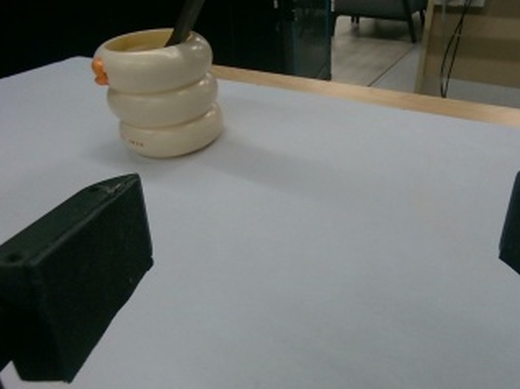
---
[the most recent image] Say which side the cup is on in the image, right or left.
left
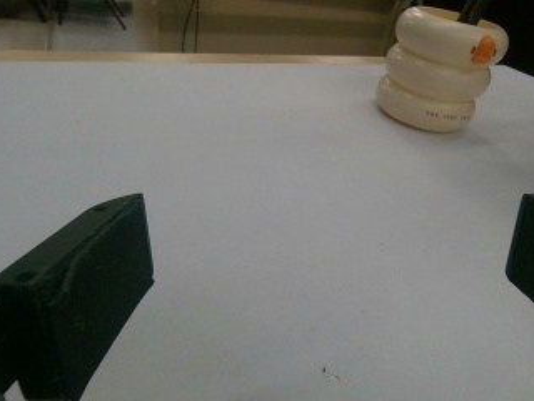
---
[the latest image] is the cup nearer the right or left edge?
right
